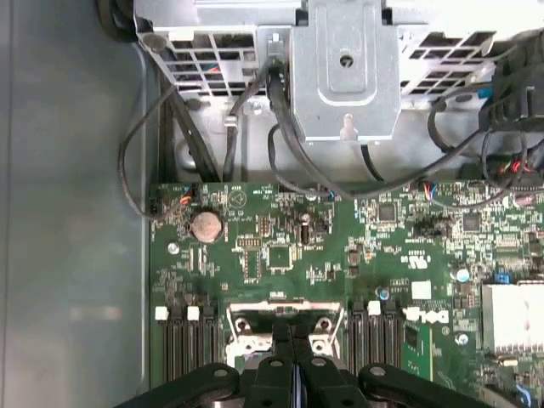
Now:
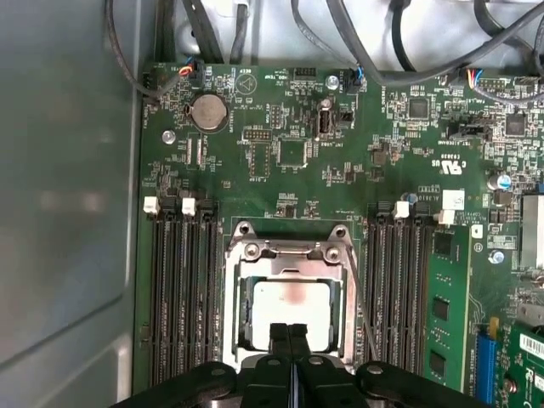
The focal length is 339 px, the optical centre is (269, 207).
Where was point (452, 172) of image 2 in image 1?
[419, 267]
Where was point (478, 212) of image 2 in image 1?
[444, 300]
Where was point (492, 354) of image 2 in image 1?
out of view
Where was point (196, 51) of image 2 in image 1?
[193, 166]
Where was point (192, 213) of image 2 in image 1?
[196, 319]
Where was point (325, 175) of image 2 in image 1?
[308, 275]
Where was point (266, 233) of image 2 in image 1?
[260, 327]
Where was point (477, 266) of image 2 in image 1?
[445, 347]
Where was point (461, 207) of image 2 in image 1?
[429, 296]
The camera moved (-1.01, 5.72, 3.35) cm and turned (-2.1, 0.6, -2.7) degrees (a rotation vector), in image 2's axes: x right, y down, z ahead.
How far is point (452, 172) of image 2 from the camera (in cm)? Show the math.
Match in image 1: (419, 267)
Lens distortion: small
Corrected for the turn = (419, 267) rotated by (2.1, -0.6, 2.7) degrees = (411, 261)
Disparity in y = 261 - 172 = 89 px
Pixels from centre = 261 - 207 = 54 px
Depth = (focal length * move down - pixels from centre * move ahead) / disparity = (339 * 5.72 - 54 * 3.35) / 89 = (1939.08 - 180.9) / 89 = 1758.18 / 89 = 19.8 cm
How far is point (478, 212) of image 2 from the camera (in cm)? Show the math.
Match in image 1: (444, 300)
Lens distortion: small
Corrected for the turn = (444, 300) rotated by (2.1, -0.6, 2.7) degrees = (434, 294)
Disparity in y = 294 - 212 = 82 px
Pixels from centre = 294 - 207 = 87 px
Depth = (focal length * move down - pixels from centre * move ahead) / disparity = (339 * 5.72 - 87 * 3.35) / 82 = (1939.08 - 291.45) / 82 = 1647.63 / 82 = 20.1 cm
